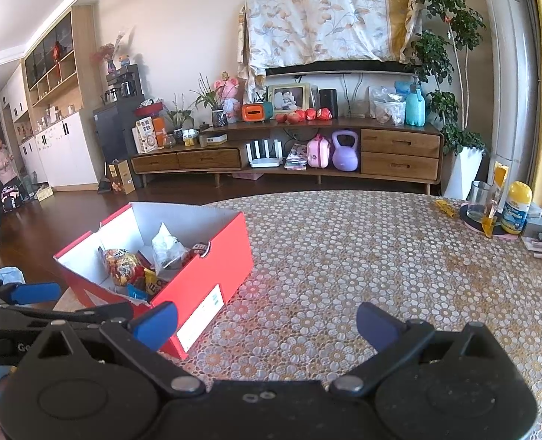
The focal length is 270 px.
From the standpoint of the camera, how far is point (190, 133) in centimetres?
212.1

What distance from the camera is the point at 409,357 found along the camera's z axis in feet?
0.21

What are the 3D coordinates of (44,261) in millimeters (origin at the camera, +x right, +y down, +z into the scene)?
(-1738, 279, 1585)

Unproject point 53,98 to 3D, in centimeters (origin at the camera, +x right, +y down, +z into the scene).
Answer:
(-306.6, -181.5, 275.5)

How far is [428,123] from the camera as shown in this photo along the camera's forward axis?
1521 millimetres

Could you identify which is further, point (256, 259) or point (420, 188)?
point (420, 188)

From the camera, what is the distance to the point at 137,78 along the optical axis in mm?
2246

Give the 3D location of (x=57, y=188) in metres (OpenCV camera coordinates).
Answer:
(-3.095, -0.524, 3.143)

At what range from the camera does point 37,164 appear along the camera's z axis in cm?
315.7

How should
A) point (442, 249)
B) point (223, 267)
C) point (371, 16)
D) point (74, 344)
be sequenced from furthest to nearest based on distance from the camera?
point (371, 16) → point (442, 249) → point (223, 267) → point (74, 344)

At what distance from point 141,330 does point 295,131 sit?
1.93m

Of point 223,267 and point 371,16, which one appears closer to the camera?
point 223,267

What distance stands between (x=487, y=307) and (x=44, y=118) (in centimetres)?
484.5

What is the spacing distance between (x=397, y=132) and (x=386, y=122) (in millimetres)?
126

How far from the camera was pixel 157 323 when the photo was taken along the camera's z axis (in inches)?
3.87

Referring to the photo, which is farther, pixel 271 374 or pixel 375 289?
pixel 375 289

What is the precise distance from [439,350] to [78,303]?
1.833 feet

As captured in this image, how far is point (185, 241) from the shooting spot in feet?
1.63

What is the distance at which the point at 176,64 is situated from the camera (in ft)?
6.87

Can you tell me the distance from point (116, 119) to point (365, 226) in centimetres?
251.0

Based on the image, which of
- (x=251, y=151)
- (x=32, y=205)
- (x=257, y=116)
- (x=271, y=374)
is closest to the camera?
(x=271, y=374)

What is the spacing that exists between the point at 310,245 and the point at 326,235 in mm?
44

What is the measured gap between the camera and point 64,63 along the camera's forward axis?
2.18m
